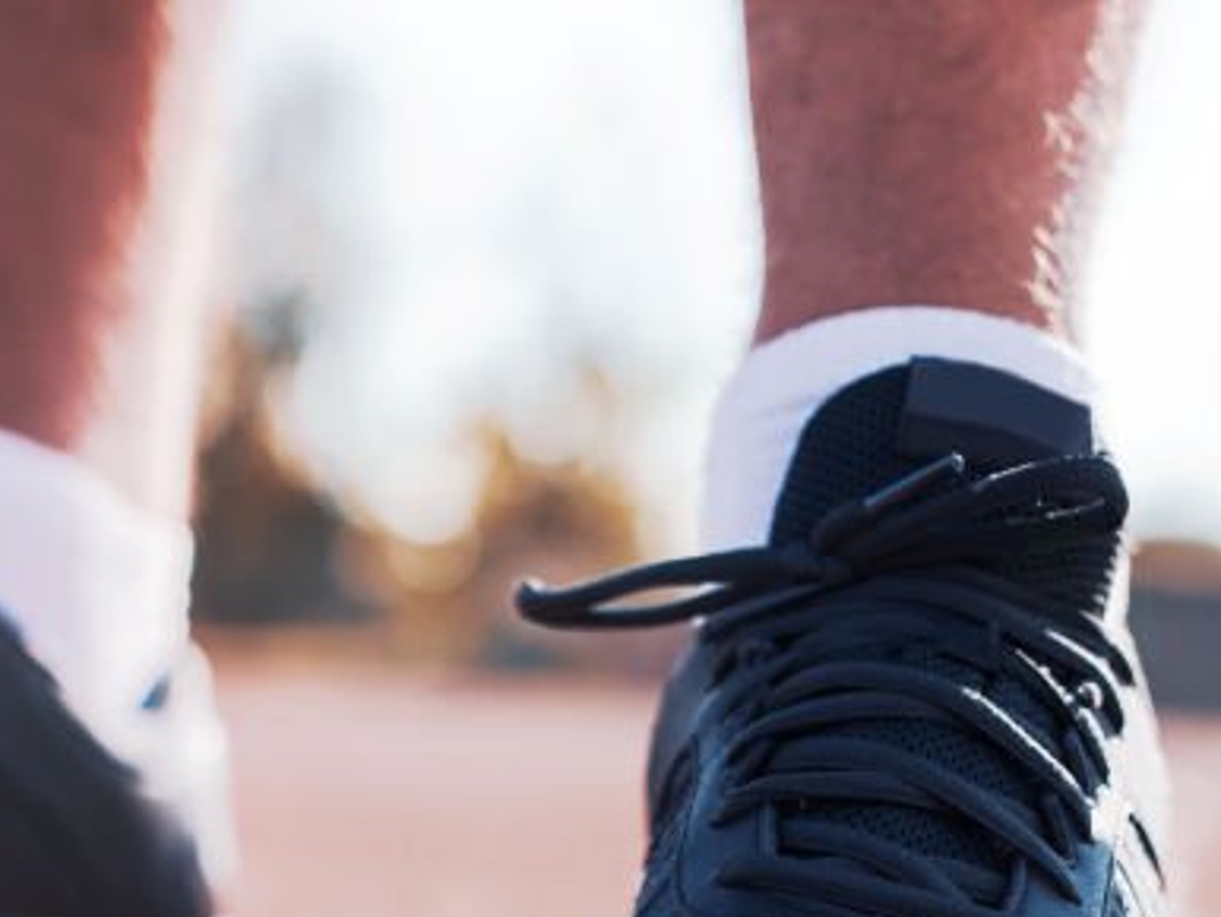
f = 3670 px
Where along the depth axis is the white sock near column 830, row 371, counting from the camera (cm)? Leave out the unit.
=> 68.8
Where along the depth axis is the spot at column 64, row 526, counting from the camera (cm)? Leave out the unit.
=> 85.0
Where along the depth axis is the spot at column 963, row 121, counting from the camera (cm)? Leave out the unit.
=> 68.7
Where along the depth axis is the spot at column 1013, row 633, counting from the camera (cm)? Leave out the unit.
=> 66.6
